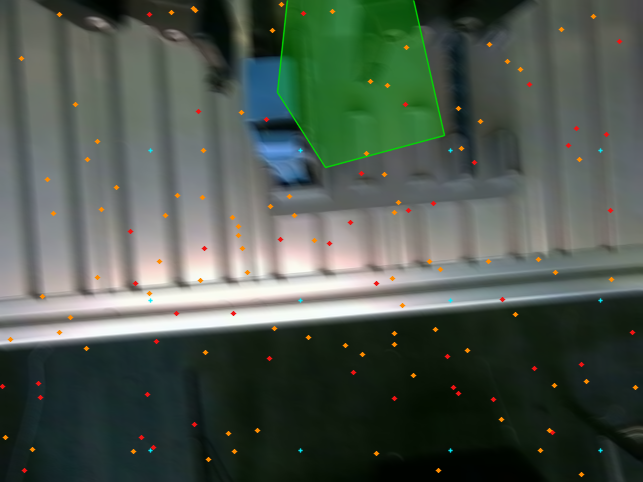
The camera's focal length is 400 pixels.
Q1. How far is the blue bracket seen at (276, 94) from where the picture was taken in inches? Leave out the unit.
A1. 6.6

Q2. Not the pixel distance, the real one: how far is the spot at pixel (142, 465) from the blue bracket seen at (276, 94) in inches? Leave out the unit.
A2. 52.5

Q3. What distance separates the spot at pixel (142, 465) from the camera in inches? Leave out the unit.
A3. 45.6

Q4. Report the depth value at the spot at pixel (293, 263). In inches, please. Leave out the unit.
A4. 12.8

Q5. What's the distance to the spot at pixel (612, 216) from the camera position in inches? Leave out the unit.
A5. 12.8

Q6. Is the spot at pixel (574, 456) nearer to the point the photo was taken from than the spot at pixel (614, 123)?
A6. no

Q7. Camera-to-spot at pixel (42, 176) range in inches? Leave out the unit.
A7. 12.6

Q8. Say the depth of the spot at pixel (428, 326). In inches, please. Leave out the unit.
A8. 44.6

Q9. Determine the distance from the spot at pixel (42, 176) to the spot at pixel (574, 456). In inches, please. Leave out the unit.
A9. 56.7

